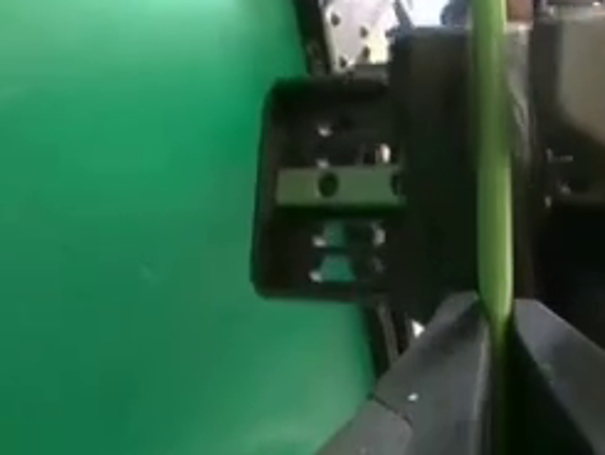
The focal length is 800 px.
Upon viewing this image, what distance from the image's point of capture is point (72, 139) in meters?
0.32

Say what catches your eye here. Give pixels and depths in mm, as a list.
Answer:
- thin green stem (487,43): 105 mm

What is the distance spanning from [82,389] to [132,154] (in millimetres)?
100

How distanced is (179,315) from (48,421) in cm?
9.6

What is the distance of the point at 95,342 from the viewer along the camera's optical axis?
341 mm

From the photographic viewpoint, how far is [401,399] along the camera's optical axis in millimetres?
76

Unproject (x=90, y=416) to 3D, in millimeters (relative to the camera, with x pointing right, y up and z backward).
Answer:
(-83, -76, -339)

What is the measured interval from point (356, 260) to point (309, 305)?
14.57 inches

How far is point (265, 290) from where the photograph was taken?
0.655 ft

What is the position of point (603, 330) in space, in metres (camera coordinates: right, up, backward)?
(0.060, -0.021, -0.154)

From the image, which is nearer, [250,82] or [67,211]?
[67,211]

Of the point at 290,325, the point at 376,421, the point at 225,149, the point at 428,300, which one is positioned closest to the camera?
the point at 376,421

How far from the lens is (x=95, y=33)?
334 millimetres

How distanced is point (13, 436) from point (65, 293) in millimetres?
54

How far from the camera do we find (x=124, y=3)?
35.1 cm

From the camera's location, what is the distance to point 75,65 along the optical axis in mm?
323

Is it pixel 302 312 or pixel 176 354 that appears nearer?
pixel 176 354

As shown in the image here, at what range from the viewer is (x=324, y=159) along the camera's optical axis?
8.00 inches
